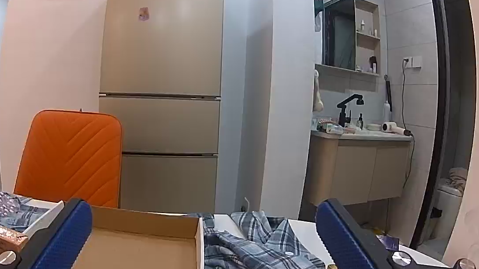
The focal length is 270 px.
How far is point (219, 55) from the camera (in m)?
1.117
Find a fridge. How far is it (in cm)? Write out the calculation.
Position in the image: (161, 48)
Opposite edges: (101, 67), (221, 73)
Span in the image = √((221 − 101)² + (73 − 67)²) = 120 px
Actual span ≈ 50.4 cm
Depth = focal length × actual span ÷ span in the image = 270 × 50.4 ÷ 120 = 113.4 cm
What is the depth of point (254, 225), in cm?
45.1
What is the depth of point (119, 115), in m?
1.084
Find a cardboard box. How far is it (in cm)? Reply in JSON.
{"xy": [137, 260], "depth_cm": 33.0}
